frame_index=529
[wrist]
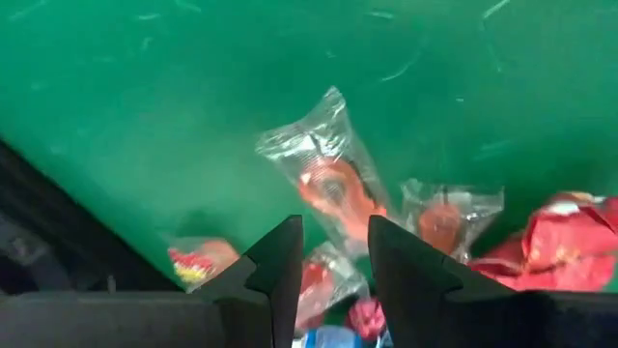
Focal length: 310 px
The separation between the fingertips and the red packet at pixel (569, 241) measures 0.094 meters.
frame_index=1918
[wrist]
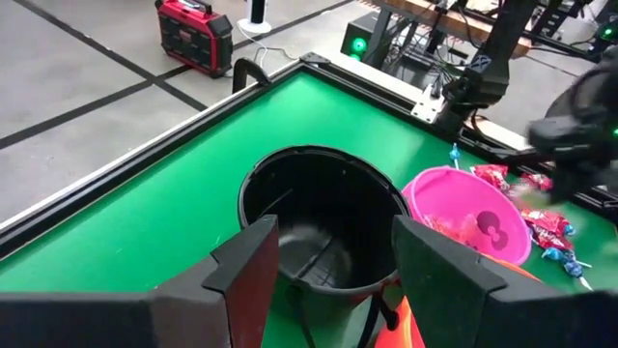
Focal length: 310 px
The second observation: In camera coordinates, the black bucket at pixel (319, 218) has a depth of 0.426 meters.
